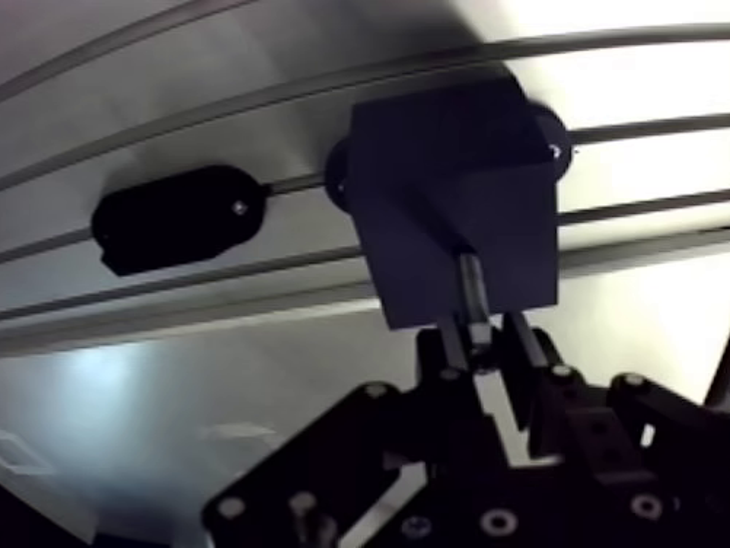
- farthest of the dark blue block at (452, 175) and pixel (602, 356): pixel (602, 356)
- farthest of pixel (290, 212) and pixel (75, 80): pixel (290, 212)
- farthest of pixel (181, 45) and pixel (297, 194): pixel (297, 194)
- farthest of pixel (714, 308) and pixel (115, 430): pixel (115, 430)
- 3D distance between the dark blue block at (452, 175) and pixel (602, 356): 8.8 in
